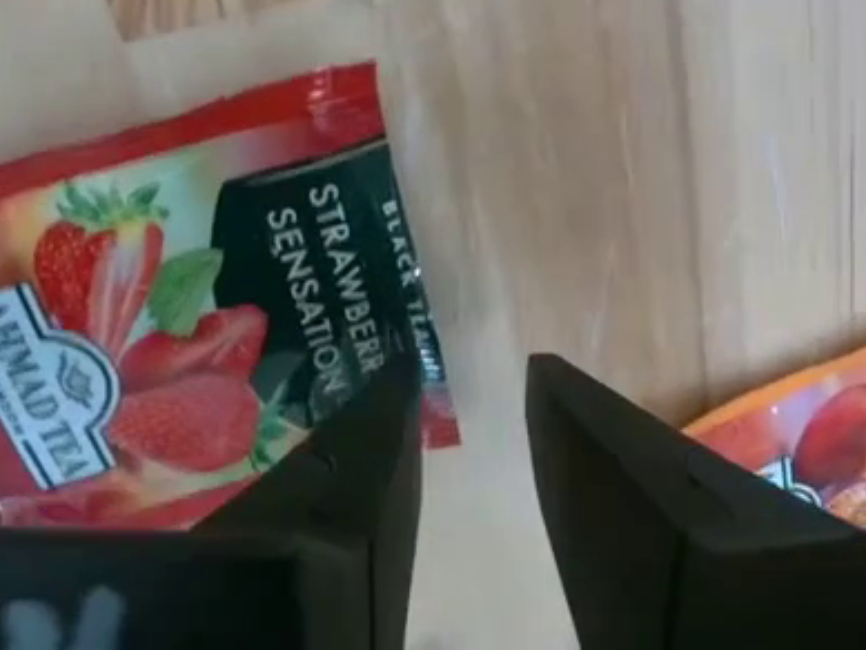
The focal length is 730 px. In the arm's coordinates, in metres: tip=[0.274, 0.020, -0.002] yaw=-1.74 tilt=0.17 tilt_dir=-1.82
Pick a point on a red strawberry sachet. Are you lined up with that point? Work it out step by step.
Red strawberry sachet: pixel (143, 294)
Spot straight below the gripper: (454, 332)
Error right in the image ≈ -0.047 m
Error up in the image ≈ 0.016 m
Image right, in the arm's axes = (cos(yaw), sin(yaw)) = (cos(-1.74), sin(-1.74)) = (-0.168, -0.986)
Image up, in the arm's axes = (-sin(yaw), cos(yaw)) = (0.986, -0.168)
Move = error right × image right + error up × image up = -0.047 × (-0.168, -0.986) + 0.016 × (0.986, -0.168) = (0.024, 0.044) m
New position = tip + move = (0.274, 0.020) + (0.024, 0.044) = (0.298, 0.064) m
Distance to move = √(0.024² + 0.044²) = 0.050 m
Lined up (within 0.02 m)? 0.050 ≥ 0.02, so no
